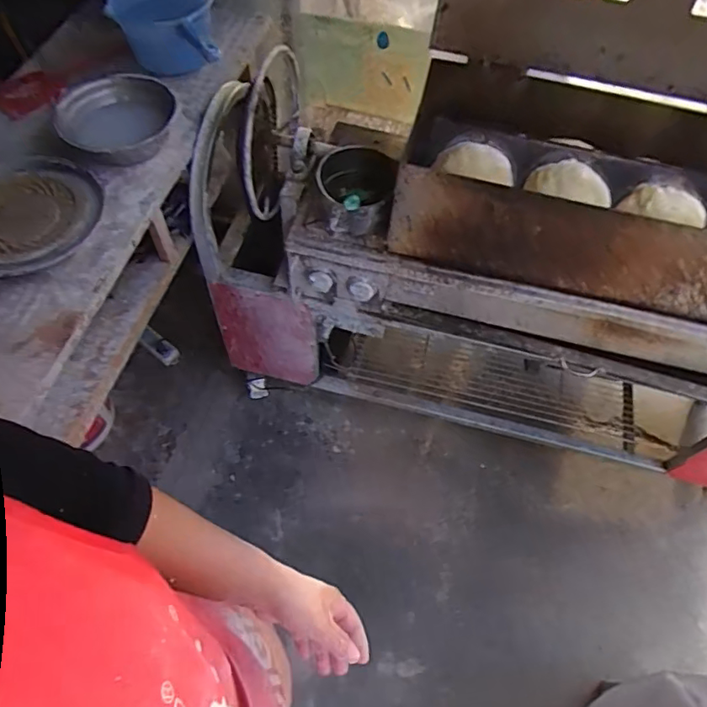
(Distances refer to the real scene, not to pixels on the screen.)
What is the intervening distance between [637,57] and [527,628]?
119.1 cm

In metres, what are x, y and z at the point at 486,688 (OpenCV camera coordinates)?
(0.298, 0.750, 1.197)

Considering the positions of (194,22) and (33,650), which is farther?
(194,22)

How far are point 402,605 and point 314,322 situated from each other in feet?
2.336

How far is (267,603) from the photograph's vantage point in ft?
1.631

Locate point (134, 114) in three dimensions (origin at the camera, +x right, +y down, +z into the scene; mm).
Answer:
(-345, -377, 843)

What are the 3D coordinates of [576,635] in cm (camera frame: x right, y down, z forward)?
(51.8, 65.7, 124.5)

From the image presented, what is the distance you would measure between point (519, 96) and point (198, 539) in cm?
87.7

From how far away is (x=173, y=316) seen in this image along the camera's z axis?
1.451 meters

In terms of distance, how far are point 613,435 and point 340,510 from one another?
74.6 centimetres

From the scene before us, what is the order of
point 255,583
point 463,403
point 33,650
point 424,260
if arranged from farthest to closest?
point 463,403 → point 424,260 → point 255,583 → point 33,650

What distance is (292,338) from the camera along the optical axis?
46.82 inches

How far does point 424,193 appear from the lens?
0.827 m

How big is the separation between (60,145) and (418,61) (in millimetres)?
687

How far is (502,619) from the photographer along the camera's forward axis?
1.262 meters

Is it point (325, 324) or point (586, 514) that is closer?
point (325, 324)

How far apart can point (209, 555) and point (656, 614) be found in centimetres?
127.9

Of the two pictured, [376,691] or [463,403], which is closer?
[376,691]

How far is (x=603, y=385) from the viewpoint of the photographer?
1.501 m

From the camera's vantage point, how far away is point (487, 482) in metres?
1.414

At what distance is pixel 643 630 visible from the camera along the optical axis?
127.4 cm

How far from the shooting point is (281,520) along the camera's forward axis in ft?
4.367

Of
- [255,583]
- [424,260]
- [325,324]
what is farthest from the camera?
[325,324]
